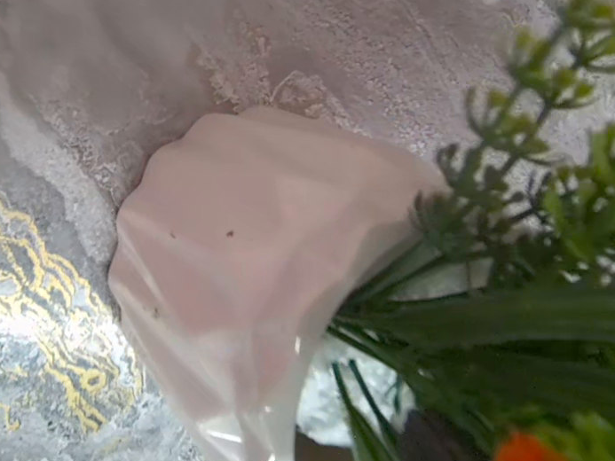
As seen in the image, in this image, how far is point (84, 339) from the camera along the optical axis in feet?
0.602

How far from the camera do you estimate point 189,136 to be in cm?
18.0

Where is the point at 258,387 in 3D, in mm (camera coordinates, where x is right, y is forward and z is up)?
(-11, 128, -28)

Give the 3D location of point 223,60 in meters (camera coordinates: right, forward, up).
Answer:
(-0.026, 0.183, 0.050)

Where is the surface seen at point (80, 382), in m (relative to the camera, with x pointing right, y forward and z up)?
(-0.071, 0.187, -0.045)

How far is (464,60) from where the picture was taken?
0.247 m

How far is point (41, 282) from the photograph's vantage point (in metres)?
0.168

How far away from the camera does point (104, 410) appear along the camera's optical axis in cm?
19.6

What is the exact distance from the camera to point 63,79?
0.153m

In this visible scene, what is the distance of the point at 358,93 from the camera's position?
221mm

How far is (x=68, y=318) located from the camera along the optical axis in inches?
7.00

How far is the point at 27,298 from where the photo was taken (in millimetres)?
167
